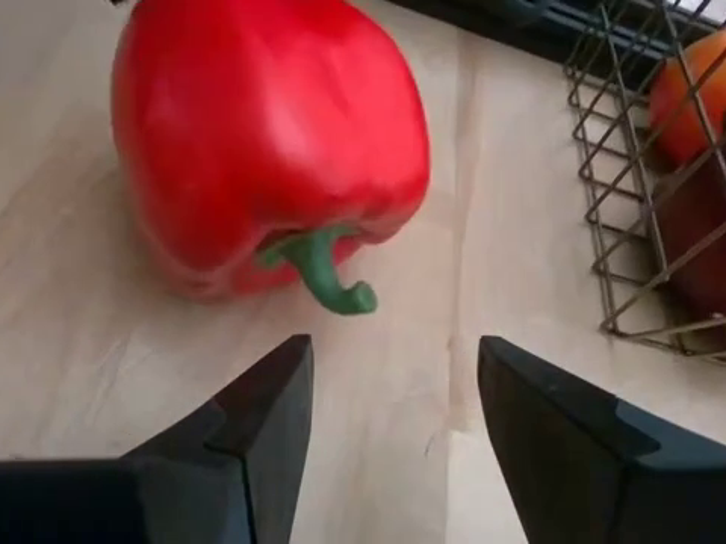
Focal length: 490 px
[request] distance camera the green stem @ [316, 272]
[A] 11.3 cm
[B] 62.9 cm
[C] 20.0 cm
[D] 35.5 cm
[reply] A
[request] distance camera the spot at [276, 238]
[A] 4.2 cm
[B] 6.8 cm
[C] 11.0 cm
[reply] C
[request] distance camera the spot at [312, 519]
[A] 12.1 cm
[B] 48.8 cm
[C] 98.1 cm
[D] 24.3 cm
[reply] A
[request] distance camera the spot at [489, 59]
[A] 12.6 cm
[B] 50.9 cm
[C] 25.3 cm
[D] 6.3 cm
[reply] C
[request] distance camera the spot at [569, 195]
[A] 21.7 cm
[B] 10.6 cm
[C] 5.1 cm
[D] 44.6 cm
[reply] A
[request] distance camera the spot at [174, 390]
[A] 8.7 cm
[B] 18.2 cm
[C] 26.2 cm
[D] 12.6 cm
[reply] D
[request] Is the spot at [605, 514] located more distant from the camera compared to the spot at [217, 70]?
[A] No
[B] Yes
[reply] A
